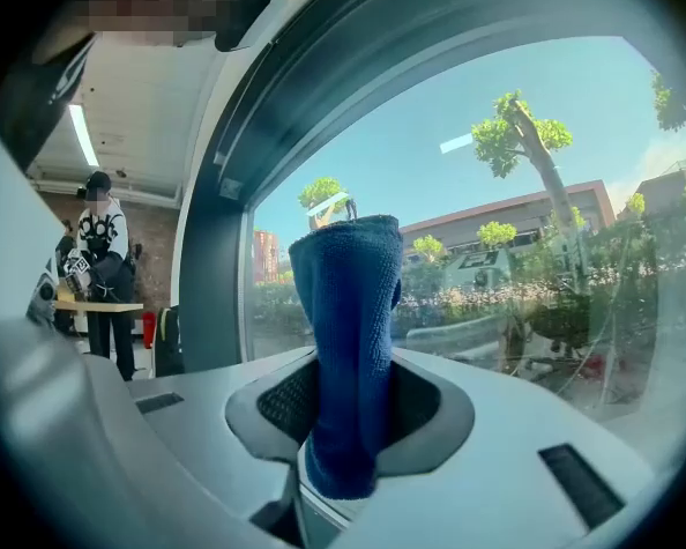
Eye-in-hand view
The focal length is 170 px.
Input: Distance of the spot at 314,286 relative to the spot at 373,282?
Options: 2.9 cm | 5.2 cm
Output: 2.9 cm
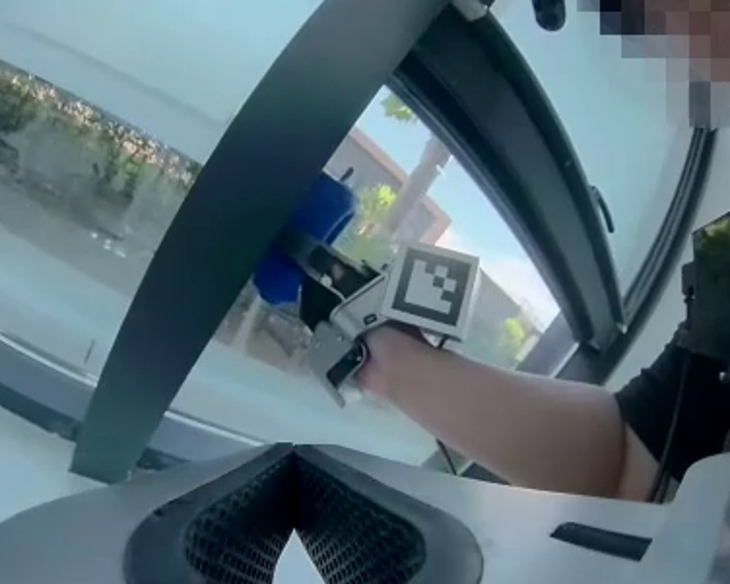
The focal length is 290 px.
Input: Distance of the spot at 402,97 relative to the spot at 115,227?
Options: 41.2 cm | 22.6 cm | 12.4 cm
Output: 41.2 cm
